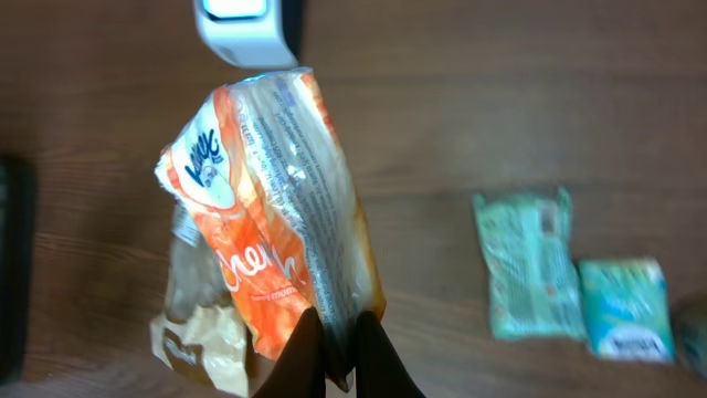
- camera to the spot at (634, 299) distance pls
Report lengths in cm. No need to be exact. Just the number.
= 27
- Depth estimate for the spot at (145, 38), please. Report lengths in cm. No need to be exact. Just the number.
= 46
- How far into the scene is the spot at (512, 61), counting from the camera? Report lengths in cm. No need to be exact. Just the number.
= 33
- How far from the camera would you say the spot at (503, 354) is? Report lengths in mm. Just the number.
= 324
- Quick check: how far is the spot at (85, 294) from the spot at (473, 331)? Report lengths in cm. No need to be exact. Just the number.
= 50
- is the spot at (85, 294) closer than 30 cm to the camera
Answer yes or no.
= No.
